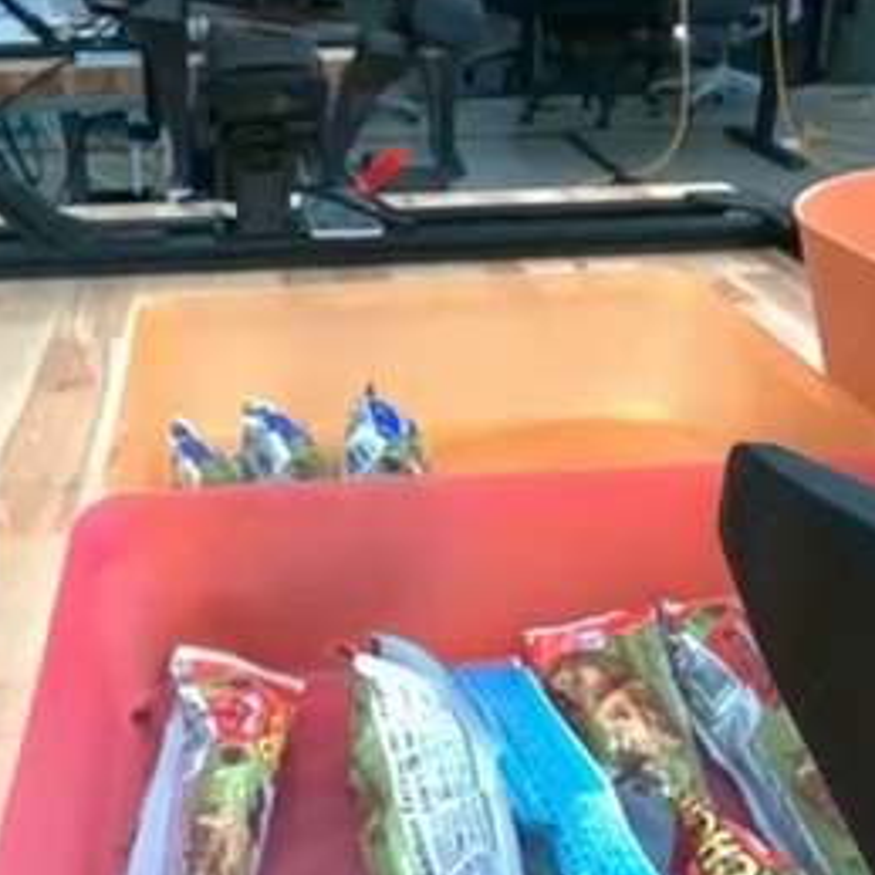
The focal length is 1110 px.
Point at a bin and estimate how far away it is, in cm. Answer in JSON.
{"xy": [565, 373], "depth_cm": 52.7}
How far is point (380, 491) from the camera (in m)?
0.33
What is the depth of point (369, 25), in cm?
51.6
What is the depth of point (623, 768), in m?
0.27
